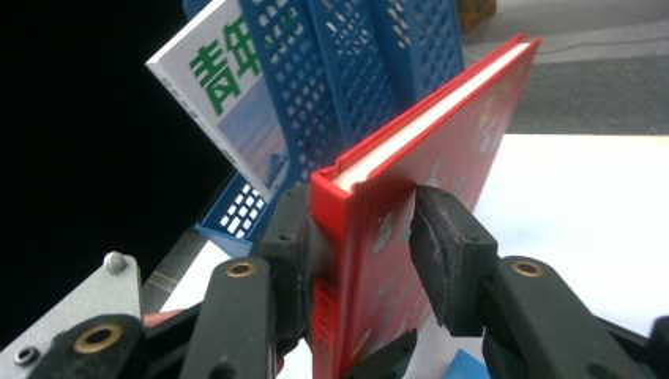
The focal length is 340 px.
**Find a red book. Give the pixel, then the depth in centimetres.**
(x=411, y=158), 9.5 cm

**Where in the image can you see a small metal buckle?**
small metal buckle not visible

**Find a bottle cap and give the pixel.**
not in this picture

**Compute the depth of the spot at (x=554, y=92) in camera coordinates. Answer in centimetres. Just the number.**
129.7

